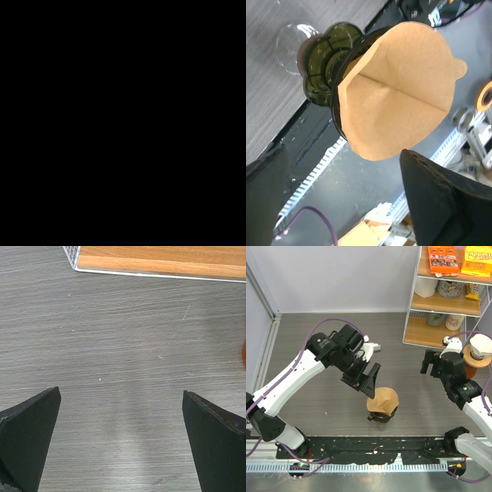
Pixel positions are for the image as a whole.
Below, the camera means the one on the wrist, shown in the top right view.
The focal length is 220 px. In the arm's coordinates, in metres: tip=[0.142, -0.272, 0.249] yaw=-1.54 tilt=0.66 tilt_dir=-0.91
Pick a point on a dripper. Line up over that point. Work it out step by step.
Dripper: at (322, 61)
Going straight down, the gripper lands at: (260, 69)
Error right in the image ≈ 0.031 m
Error up in the image ≈ 0.037 m
Image right, in the arm's axes = (cos(yaw), sin(yaw)) = (cos(-1.54), sin(-1.54)) = (0.031, -1.000)
Image up, in the arm's axes = (-sin(yaw), cos(yaw)) = (1.000, 0.031)
Move = error right × image right + error up × image up = 0.031 × (0.031, -1.000) + 0.037 × (1.000, 0.031) = (0.038, -0.030) m
Goal = tip + move = (0.142, -0.272) + (0.038, -0.030) = (0.180, -0.302) m
Distance to move = √(0.038² + (-0.030)²) = 0.048 m
Already lined up (within 0.02 m)? 0.048 ≥ 0.02, so no
